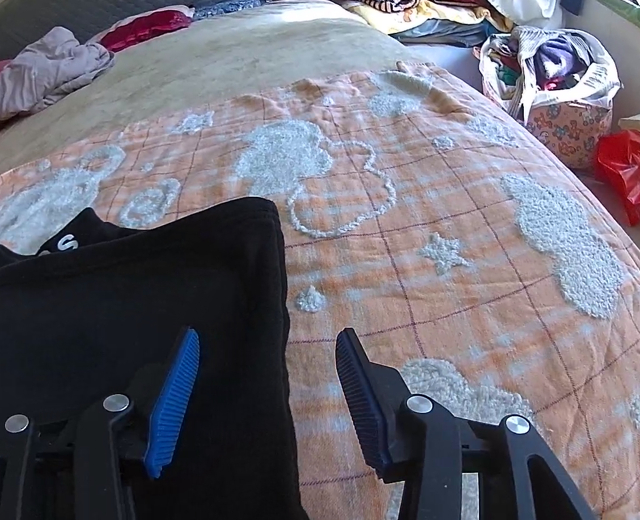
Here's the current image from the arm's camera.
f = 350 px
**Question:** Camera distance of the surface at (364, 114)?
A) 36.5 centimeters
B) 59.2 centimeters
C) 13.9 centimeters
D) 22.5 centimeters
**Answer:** A

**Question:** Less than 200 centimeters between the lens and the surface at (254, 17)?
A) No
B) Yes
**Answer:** B

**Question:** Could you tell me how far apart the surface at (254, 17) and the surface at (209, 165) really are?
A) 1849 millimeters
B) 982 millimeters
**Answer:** B

